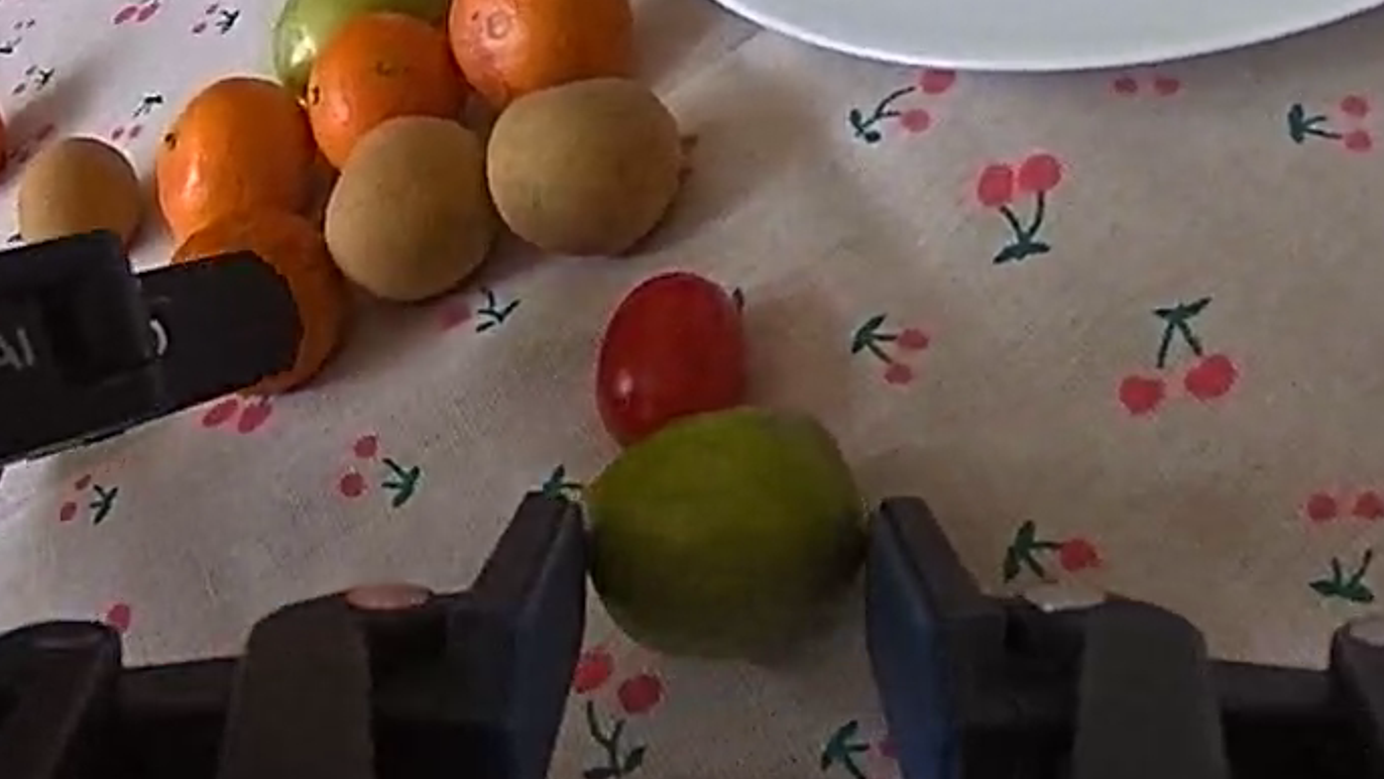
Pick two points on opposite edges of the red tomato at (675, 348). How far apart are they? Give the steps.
Actual size ~ 2.1 cm
Edge pixels: (593, 376), (743, 326)
Size in the image = sqrt((743 - 593)**2 + (376 - 326)**2) = 158 px
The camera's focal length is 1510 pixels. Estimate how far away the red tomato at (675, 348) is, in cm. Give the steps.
Depth = focal length * actual size / size in the image = 1510 * 2.1 / 158 = 20.1 cm
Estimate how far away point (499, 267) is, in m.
0.24
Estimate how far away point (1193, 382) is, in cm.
17.6
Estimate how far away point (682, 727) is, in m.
0.17
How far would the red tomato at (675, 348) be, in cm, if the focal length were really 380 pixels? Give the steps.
Depth = focal length * actual size / size in the image = 380 * 2.1 / 158 = 5.1 cm
